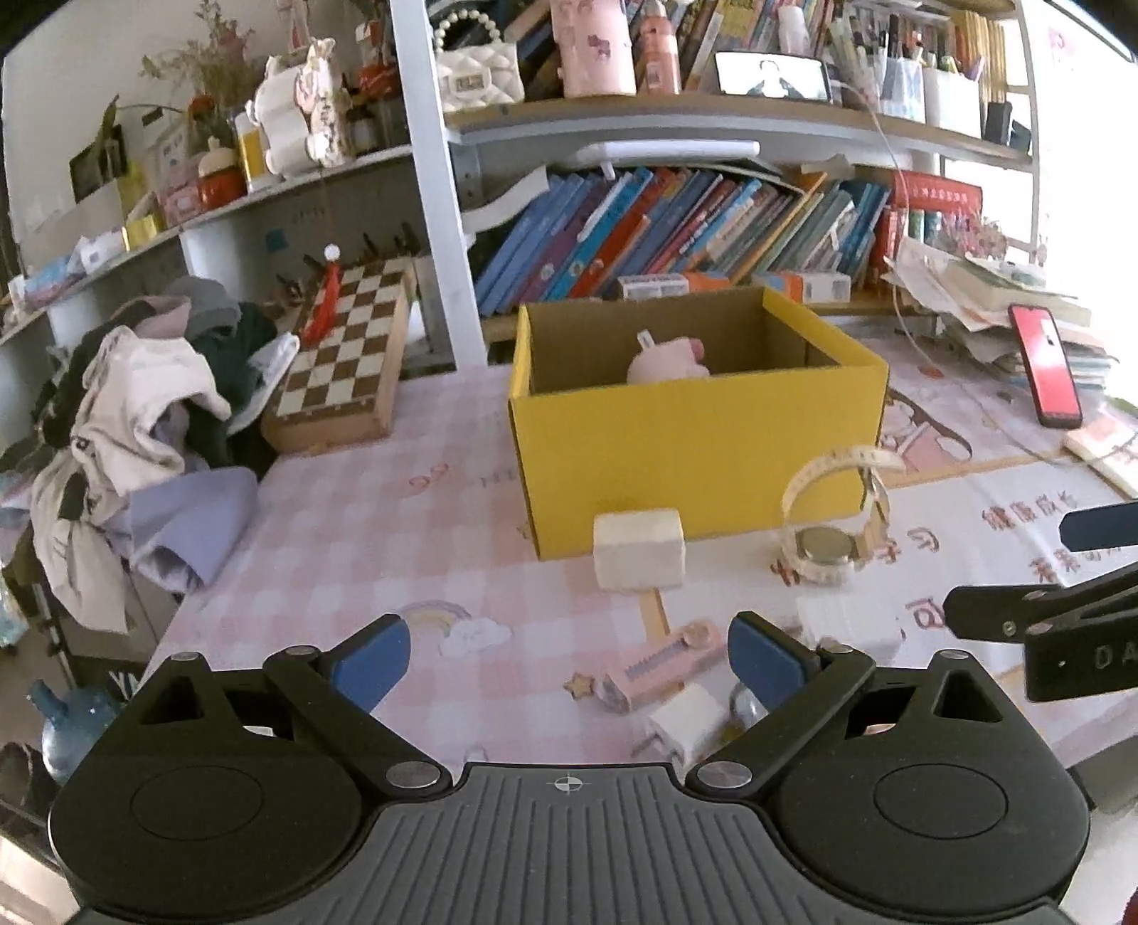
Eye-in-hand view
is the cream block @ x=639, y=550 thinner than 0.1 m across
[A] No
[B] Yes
B
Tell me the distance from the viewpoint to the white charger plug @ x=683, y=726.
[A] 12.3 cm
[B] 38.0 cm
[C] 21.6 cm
C
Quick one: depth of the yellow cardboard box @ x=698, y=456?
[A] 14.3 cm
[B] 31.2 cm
B
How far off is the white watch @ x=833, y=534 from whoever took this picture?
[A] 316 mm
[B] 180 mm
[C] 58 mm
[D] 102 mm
A
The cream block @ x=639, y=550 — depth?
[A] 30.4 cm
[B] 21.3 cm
A
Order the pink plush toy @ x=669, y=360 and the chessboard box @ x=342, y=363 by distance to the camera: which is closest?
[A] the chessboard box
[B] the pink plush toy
B
